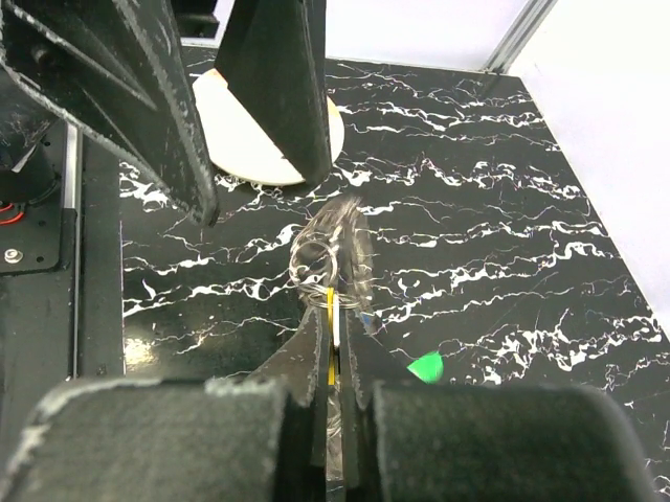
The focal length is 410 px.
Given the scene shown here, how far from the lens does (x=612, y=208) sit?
653 millimetres

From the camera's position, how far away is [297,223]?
19.52 inches

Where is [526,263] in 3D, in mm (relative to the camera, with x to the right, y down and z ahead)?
(263, 11, 575)

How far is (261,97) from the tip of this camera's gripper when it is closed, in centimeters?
9.4

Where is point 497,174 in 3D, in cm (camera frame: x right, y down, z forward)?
(25.1, -12.9, 64.5)

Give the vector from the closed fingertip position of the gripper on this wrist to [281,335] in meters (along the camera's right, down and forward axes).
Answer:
(-0.059, 0.064, 0.278)

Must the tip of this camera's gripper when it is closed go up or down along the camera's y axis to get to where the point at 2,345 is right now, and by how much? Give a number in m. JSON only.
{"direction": "down", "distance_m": 0.058}

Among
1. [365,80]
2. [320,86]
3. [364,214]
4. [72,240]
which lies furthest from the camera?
[365,80]

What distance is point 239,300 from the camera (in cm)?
43.2

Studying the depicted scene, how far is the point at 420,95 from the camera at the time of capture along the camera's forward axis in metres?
0.68

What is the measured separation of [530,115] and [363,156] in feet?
1.24

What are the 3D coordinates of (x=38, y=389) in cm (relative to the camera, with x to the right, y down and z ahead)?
(-25.5, 11.4, 34.3)

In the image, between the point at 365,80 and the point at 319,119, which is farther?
the point at 365,80

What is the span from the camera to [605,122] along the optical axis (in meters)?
0.65

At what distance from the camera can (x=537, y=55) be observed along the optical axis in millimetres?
759

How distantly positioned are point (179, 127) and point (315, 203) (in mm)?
402

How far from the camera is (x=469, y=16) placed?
0.72 metres

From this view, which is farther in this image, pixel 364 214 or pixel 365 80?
pixel 365 80

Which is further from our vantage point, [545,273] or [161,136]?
[545,273]

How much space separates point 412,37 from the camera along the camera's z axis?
0.73 m

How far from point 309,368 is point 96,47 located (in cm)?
11.4

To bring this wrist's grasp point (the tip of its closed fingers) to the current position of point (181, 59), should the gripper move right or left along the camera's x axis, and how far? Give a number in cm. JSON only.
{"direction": "left", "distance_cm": 4.3}

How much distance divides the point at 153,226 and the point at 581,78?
70.6 cm

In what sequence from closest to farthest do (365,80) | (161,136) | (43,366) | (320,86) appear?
1. (161,136)
2. (320,86)
3. (43,366)
4. (365,80)

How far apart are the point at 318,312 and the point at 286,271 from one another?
339 millimetres

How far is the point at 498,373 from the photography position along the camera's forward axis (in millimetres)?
480

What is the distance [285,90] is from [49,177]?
35.5cm
